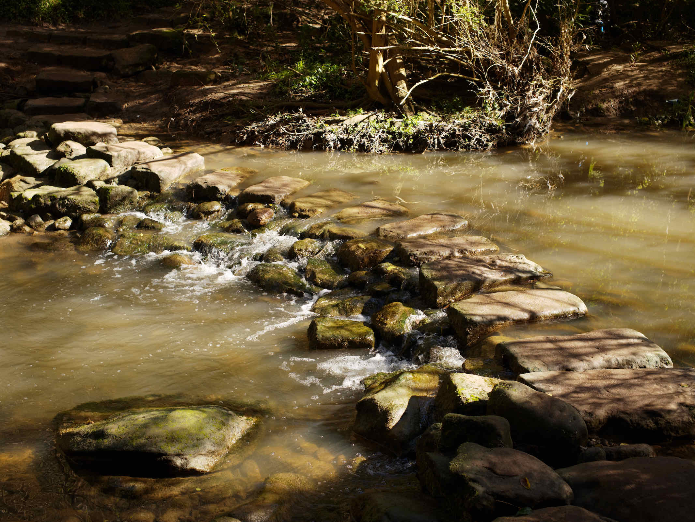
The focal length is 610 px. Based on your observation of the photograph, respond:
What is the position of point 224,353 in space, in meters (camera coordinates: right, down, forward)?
(-0.91, 0.68, 4.50)

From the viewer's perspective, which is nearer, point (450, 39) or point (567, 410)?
point (567, 410)

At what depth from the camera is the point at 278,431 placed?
3.54m

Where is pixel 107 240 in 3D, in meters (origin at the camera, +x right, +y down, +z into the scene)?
(-2.65, -0.23, 6.71)

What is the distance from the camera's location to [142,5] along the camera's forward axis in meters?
16.3

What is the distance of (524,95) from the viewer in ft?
31.1

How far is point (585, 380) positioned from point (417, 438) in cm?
96

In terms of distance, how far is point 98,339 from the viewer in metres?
4.73

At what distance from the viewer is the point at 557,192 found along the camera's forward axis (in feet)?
23.5

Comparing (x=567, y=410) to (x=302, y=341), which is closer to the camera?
(x=567, y=410)

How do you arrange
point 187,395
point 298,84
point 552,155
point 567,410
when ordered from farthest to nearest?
point 298,84 → point 552,155 → point 187,395 → point 567,410

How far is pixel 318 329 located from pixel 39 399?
1.91 metres

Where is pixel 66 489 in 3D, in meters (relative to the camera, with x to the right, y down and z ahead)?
(-1.41, 1.14, 3.06)

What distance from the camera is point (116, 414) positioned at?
3553 millimetres

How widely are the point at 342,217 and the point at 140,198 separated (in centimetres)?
287

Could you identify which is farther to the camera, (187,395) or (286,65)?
(286,65)

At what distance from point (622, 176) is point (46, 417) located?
687 cm

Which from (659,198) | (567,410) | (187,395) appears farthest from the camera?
(659,198)

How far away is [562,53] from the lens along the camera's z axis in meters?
9.82

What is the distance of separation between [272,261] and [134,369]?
6.65 ft

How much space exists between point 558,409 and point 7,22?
16.3 meters

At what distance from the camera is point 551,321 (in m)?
4.27

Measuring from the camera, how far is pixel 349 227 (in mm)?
6255
